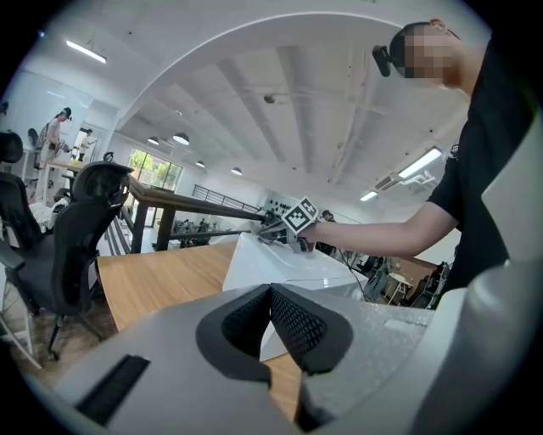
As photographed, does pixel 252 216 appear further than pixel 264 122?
No

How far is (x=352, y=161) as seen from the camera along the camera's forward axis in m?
3.456

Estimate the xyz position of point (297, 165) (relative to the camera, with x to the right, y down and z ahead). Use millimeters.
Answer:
(1264, -2524, 5729)

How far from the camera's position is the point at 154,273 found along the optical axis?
1.186 feet

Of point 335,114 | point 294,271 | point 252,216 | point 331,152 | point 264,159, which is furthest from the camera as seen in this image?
point 264,159

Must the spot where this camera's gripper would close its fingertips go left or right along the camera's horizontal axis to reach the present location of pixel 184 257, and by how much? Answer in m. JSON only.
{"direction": "left", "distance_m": 0.443}

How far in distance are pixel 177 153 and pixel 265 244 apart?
750.5 centimetres

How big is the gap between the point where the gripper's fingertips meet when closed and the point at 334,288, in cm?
23.4

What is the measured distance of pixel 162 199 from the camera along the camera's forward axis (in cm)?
51.9

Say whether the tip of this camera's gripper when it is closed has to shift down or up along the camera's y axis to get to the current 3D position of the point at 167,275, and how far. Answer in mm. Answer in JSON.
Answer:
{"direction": "down", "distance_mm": 163}

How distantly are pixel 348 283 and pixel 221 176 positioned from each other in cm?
798.7

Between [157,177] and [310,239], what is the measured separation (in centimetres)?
791.8

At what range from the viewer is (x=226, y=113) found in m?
3.366

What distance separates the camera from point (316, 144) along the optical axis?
365.2 cm

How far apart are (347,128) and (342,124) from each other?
21.5 centimetres

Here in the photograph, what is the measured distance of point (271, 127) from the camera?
3.740 m

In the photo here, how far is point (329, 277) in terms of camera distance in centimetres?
30.4

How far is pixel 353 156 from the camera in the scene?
320.8 cm

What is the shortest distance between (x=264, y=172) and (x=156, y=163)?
5673 millimetres

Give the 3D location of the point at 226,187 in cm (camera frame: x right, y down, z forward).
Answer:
(-251.2, -182.1, 710.8)

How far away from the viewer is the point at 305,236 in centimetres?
37.8

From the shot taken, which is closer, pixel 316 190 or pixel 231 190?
pixel 316 190

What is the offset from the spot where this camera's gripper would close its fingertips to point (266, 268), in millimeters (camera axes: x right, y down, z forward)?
(-16, 54, 155)

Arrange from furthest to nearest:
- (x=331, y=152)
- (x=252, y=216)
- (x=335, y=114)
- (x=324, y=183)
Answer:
1. (x=324, y=183)
2. (x=331, y=152)
3. (x=335, y=114)
4. (x=252, y=216)

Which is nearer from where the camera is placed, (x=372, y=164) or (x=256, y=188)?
(x=372, y=164)

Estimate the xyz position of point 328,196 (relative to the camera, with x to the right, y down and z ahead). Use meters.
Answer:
(2.608, -0.993, 5.430)

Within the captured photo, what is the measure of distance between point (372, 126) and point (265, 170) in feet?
17.047
